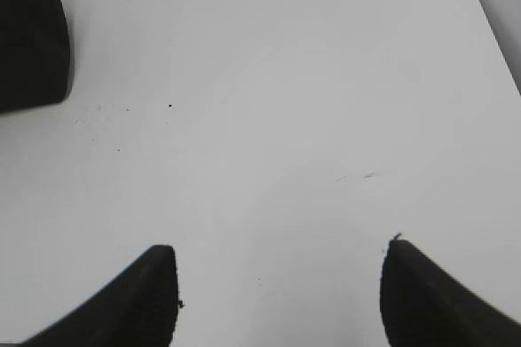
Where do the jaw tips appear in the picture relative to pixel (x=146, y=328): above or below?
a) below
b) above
b)
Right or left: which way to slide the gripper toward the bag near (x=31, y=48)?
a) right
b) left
b)
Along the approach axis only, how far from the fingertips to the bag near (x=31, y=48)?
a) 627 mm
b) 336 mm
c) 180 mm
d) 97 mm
b)
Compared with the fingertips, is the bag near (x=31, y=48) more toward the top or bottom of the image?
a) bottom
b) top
b)
